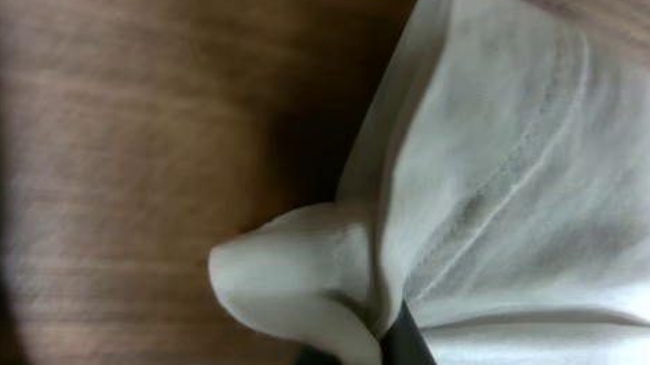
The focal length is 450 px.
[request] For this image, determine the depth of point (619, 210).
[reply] 101 mm
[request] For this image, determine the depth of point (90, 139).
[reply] 73 mm
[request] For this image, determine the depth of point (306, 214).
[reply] 85 mm
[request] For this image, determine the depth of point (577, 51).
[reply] 80 mm
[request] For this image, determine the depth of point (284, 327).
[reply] 92 mm
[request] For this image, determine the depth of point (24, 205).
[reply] 75 mm
